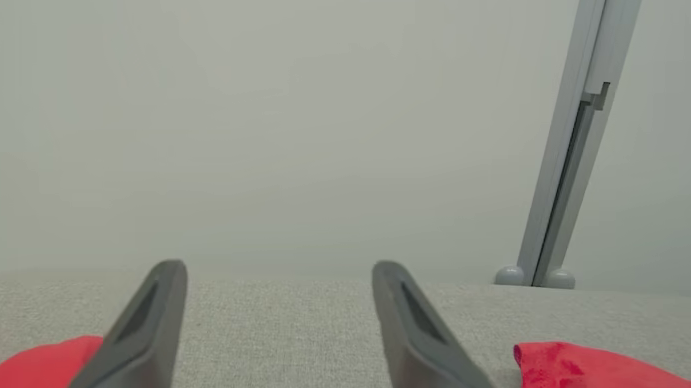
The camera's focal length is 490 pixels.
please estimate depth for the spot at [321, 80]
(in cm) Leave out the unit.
64.3
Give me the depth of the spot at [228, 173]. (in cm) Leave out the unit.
68.4
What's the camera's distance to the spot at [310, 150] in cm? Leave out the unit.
67.3
